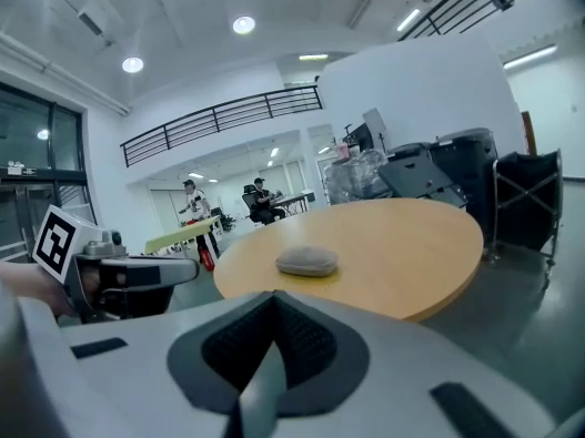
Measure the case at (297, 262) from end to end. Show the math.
Actual span ~ 15.8 cm
Endpoints: (275, 262), (338, 262)
Span in pixels = 338 - 275 = 63 px
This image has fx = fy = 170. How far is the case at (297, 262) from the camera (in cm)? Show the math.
Depth = focal length * actual span / span in pixels = 170 * 15.8 / 63 = 42.6 cm
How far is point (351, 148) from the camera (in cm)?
160.7
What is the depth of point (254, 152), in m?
5.089
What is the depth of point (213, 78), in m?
3.946
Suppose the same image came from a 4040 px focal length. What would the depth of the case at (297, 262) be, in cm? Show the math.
Depth = focal length * actual span / span in pixels = 4040 * 15.8 / 63 = 1013.2 cm
